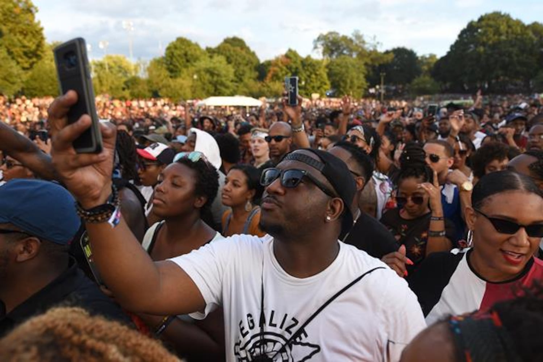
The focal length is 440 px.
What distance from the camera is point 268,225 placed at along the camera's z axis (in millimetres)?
2096

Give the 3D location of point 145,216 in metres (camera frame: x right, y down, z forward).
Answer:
(-1.05, 0.29, 3.70)

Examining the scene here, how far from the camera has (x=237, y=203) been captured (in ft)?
13.7

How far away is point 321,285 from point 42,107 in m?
30.5

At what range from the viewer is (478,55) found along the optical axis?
6619 centimetres

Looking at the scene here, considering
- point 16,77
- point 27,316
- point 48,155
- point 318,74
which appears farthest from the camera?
point 318,74

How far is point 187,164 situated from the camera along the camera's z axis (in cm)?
351

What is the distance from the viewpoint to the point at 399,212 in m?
3.89

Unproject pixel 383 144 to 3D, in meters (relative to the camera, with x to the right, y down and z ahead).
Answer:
(1.79, -0.58, 7.09)

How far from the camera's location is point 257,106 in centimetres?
4088

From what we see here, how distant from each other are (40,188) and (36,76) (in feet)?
124

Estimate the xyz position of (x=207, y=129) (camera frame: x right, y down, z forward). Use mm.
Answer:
(-1571, -1281, 10953)

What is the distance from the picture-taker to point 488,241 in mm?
2299

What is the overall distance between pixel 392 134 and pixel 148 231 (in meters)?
5.95

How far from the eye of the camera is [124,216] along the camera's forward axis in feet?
10.6

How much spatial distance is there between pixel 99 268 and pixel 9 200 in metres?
0.77

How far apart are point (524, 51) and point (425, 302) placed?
73.0 metres

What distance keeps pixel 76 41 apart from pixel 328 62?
7367 cm

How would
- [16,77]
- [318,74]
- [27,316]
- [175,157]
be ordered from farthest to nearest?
[318,74] > [16,77] > [175,157] > [27,316]

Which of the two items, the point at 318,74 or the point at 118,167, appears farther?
the point at 318,74

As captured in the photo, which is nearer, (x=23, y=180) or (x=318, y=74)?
(x=23, y=180)

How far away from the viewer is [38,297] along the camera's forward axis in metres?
2.02
